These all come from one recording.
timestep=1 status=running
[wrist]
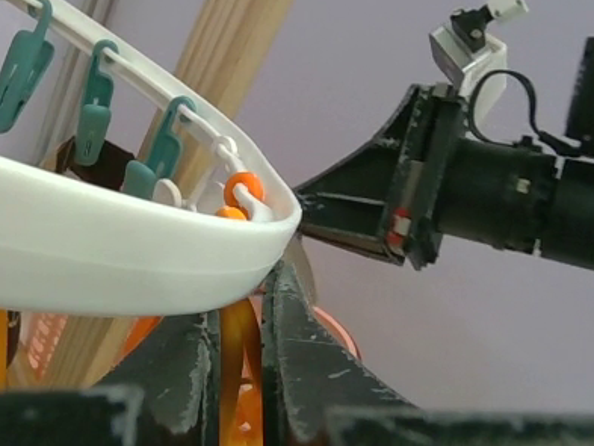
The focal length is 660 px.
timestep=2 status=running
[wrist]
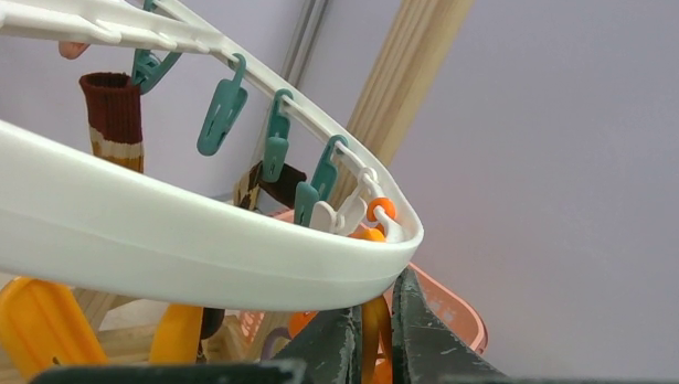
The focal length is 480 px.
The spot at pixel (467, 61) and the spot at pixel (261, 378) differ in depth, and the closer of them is the spot at pixel (261, 378).
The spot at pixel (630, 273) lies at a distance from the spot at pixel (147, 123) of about 712 mm.
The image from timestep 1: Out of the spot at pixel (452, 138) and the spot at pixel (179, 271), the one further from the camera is the spot at pixel (452, 138).
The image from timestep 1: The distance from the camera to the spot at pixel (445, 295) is 730 mm.
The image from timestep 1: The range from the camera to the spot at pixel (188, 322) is 107 mm.
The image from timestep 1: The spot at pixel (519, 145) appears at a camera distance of 368 mm.
